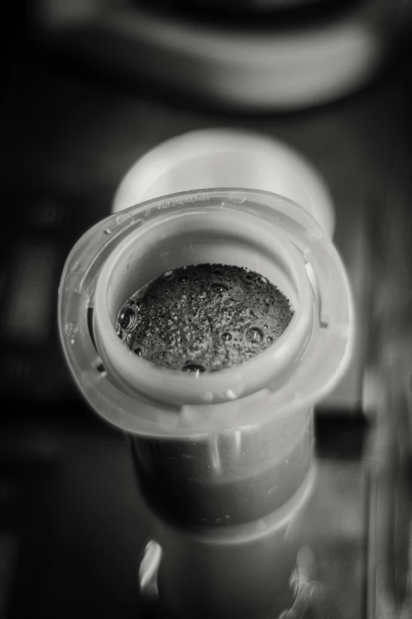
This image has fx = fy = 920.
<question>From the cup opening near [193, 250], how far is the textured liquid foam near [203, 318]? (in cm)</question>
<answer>2.4 cm</answer>
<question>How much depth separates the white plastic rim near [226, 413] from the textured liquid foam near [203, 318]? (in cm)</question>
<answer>4.4 cm</answer>
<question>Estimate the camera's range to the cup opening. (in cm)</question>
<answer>32.6 cm</answer>
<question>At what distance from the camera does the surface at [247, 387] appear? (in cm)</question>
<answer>28.2 cm</answer>
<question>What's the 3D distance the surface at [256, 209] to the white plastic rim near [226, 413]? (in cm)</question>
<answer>7.9 cm</answer>
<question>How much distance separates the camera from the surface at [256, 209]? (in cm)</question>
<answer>32.1 cm</answer>
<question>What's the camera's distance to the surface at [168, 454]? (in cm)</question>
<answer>30.6 cm</answer>
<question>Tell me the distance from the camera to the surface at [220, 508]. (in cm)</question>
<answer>31.9 cm</answer>
